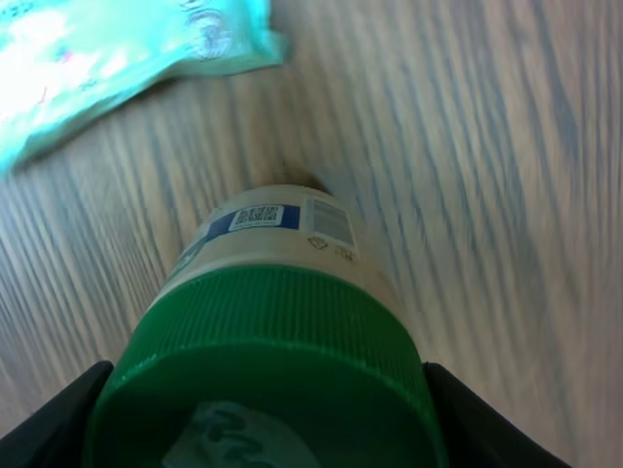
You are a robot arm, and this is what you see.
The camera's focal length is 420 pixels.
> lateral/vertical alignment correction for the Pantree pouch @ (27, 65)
7.1cm to the left, 6.5cm up
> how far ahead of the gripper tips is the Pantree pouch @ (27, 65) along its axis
5.5cm
